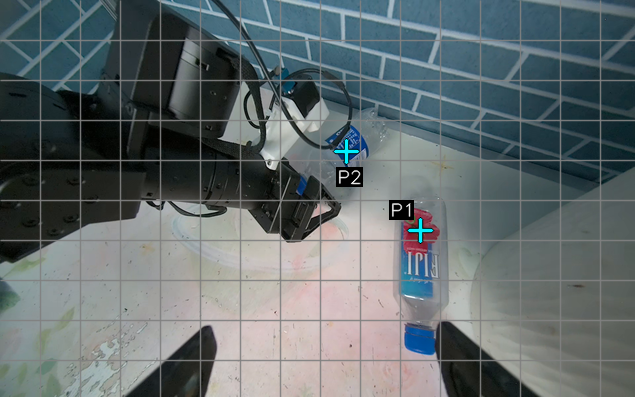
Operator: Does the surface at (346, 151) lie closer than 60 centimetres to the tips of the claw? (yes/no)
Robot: yes
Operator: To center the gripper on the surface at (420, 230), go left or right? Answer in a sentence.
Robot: That's right.
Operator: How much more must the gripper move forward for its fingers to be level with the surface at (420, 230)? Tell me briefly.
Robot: Roughly 15.8 centimetres.
